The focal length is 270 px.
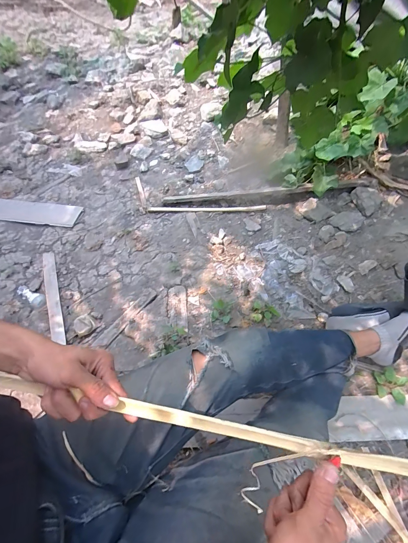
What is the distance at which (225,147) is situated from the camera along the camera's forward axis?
135.2cm

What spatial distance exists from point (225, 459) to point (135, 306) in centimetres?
55.7

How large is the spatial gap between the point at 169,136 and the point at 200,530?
1.46 meters

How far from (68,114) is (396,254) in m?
1.69

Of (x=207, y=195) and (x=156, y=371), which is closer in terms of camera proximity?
(x=156, y=371)

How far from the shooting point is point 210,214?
1149mm

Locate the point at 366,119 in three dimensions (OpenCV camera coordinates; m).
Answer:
(0.547, -0.510, 0.904)

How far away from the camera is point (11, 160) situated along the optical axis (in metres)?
1.29

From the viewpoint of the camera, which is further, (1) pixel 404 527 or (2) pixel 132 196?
(2) pixel 132 196

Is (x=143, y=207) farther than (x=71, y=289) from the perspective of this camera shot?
Yes

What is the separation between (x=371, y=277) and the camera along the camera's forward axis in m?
0.98

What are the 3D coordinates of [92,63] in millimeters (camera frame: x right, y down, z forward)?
(-724, -1354, 1753)

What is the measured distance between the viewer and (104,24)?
212.0 cm

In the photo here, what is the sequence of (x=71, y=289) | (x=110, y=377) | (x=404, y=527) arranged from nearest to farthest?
(x=110, y=377) < (x=404, y=527) < (x=71, y=289)

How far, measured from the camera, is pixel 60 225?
3.495 ft

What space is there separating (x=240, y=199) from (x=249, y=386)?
2.761 feet

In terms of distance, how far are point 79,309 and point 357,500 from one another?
3.020ft

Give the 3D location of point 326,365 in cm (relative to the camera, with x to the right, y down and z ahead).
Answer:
(29.3, 22.5, 64.3)

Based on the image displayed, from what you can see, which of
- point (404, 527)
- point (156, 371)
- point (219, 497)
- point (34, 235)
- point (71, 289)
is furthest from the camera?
point (34, 235)

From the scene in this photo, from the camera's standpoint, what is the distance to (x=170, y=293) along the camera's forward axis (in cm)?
93.1

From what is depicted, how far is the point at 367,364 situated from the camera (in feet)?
2.71

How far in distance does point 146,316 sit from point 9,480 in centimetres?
57.4

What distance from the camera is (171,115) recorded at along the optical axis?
1452mm
